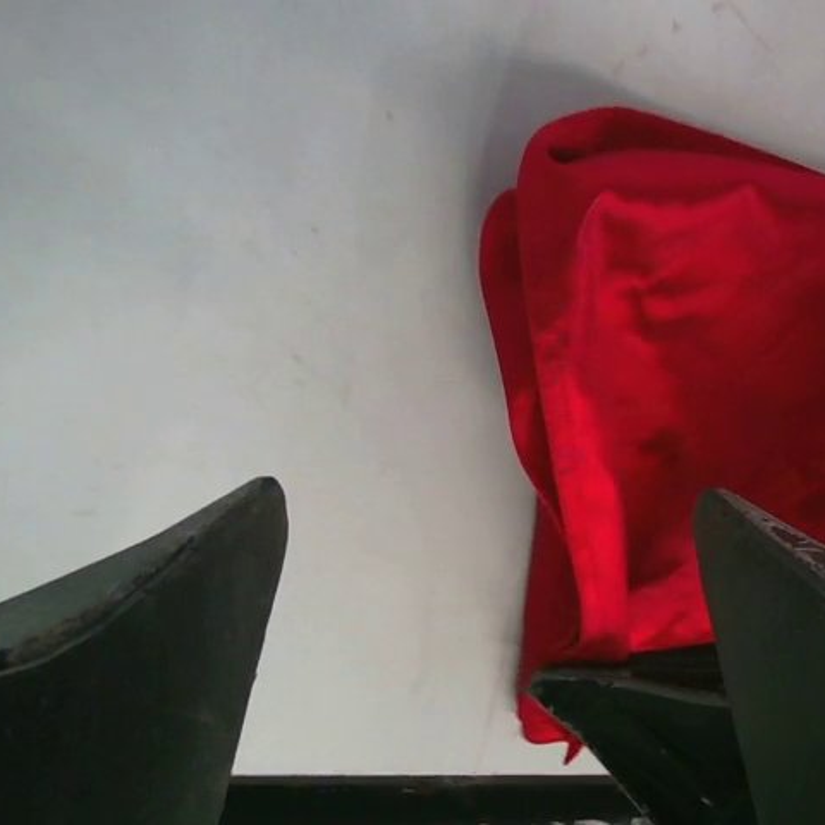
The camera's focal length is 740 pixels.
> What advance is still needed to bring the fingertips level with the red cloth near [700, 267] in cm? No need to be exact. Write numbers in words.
Thirteen centimetres
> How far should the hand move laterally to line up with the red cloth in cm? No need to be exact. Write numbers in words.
Right eight centimetres
